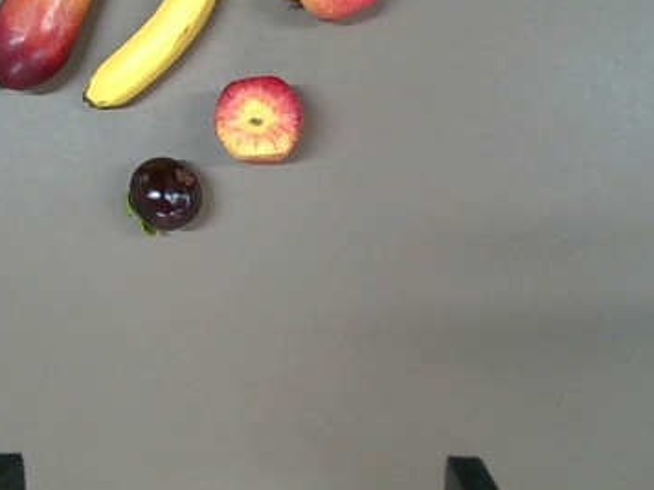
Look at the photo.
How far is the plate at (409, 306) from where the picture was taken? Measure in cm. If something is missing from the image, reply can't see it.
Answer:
can't see it
